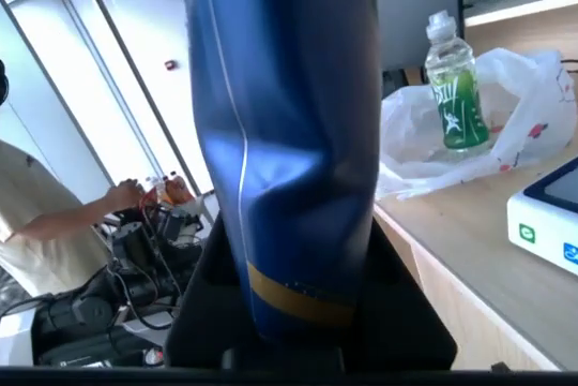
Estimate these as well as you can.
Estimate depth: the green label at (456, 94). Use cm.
61.9 cm
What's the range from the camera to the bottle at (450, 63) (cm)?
59.7 cm
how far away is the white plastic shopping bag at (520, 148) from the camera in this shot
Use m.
0.521 m
